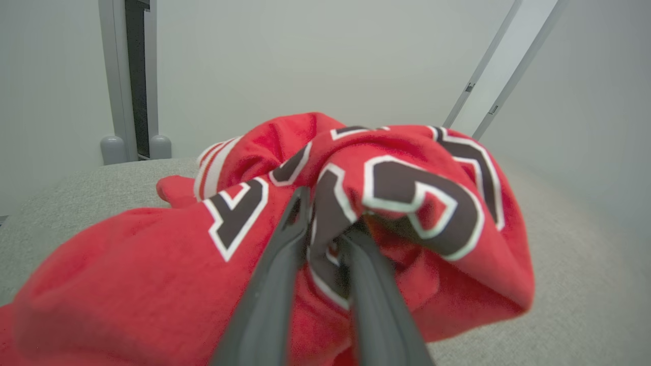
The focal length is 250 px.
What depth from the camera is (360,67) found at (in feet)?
2.19

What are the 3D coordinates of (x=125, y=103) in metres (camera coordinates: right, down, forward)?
(-0.357, -0.142, 0.443)

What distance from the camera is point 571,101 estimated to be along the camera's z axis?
65.5cm

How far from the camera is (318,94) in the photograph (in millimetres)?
648

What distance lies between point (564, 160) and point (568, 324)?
0.67 m

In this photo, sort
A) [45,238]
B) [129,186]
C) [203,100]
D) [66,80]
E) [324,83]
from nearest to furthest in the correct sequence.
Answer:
1. [45,238]
2. [129,186]
3. [66,80]
4. [203,100]
5. [324,83]

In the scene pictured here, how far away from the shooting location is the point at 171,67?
442 mm

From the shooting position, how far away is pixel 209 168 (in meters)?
0.12

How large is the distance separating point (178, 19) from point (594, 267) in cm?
73.7

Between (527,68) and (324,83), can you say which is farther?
(527,68)

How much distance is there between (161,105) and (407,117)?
76.9 centimetres

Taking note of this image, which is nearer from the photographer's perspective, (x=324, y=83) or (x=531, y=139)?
(x=324, y=83)

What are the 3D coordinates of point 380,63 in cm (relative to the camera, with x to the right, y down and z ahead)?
(16.1, -33.0, 69.2)

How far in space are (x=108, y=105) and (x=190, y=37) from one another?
0.618 feet

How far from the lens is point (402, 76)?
0.77 meters

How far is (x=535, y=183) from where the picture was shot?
548 mm

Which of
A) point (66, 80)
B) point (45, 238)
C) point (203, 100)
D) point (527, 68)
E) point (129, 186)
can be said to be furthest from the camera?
point (527, 68)

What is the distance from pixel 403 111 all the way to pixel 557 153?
0.47m

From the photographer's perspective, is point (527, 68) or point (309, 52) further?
point (527, 68)

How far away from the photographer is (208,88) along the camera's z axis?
499mm

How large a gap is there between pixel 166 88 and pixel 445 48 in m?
0.81

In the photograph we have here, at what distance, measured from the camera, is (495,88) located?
0.84m

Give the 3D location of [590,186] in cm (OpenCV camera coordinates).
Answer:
(70.1, 1.2, 61.9)
